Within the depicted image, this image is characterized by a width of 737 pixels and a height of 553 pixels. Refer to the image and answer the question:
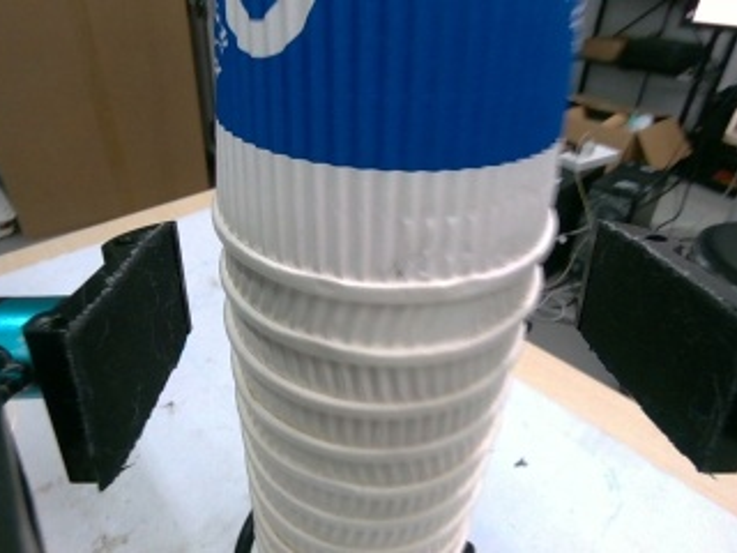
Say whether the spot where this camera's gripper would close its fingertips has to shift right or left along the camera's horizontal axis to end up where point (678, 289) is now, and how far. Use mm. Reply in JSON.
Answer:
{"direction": "right", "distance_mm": 47}

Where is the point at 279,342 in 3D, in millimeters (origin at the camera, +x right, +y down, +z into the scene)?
(-18, 13, 102)

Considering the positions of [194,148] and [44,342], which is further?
[194,148]

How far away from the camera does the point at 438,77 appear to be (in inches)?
2.93

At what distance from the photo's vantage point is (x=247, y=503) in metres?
0.344

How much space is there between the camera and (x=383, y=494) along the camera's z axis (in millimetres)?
121

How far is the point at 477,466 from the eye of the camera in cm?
13.6

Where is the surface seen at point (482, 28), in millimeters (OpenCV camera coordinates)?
(16, -36, 73)

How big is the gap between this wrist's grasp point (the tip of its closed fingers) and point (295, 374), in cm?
2.4

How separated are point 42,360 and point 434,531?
11.2cm

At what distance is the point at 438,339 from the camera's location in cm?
9.8

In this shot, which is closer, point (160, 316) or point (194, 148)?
point (160, 316)

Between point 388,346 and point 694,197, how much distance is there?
109.09 inches

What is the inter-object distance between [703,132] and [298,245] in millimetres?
2972

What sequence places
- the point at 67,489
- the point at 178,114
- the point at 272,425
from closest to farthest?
the point at 272,425 < the point at 67,489 < the point at 178,114

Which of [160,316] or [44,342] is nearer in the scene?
[44,342]

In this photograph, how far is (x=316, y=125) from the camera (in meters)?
0.078

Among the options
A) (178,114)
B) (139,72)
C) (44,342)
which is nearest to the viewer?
(44,342)

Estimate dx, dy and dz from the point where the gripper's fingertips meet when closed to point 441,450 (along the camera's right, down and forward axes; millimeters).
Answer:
(14, 34, 4)

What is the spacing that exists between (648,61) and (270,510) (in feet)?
10.347

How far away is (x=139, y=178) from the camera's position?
1.976 metres

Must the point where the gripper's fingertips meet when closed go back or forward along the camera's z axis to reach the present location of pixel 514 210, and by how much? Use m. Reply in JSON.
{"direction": "back", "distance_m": 0.021}

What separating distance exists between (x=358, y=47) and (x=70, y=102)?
6.639 feet

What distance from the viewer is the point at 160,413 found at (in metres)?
0.404

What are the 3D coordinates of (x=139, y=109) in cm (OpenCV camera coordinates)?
(-87.6, -63.8, 186.0)

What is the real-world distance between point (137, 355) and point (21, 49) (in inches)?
77.54

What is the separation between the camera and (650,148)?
2277 millimetres
